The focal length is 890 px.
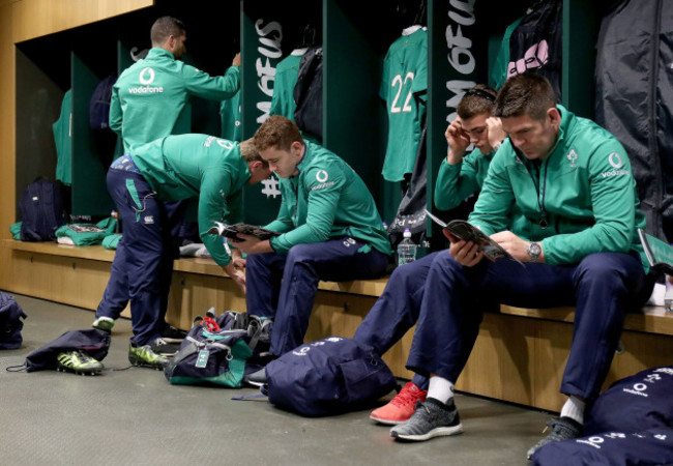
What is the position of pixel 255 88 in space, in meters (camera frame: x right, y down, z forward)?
(-0.44, -0.78, 4.80)

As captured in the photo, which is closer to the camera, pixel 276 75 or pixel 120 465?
pixel 120 465

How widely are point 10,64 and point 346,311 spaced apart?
14.2ft

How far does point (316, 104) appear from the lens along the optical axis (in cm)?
452

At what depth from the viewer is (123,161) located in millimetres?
4059

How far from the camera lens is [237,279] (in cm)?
409

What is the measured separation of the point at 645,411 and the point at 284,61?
3.03 m

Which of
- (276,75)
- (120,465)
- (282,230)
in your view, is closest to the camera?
(120,465)

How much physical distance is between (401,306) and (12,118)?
4811 millimetres

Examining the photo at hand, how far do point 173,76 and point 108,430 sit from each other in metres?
2.49

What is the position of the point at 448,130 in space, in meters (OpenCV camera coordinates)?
(0.42, -0.38, 3.31)

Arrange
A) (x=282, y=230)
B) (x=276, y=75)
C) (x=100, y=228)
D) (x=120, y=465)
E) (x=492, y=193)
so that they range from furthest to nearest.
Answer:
(x=100, y=228), (x=276, y=75), (x=282, y=230), (x=492, y=193), (x=120, y=465)

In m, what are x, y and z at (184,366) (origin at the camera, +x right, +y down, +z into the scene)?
(-0.57, 0.50, 3.37)

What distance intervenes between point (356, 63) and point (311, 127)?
408 mm

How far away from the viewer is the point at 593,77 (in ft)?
10.9

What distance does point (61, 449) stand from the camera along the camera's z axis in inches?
99.6

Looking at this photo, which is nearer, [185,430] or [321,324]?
[185,430]

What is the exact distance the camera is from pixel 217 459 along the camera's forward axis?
2434 mm

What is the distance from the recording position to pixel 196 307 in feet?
15.5

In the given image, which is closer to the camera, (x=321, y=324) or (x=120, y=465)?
(x=120, y=465)

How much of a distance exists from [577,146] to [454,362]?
0.74 meters

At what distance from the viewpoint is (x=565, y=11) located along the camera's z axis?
3225 millimetres

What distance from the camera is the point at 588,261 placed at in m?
2.46
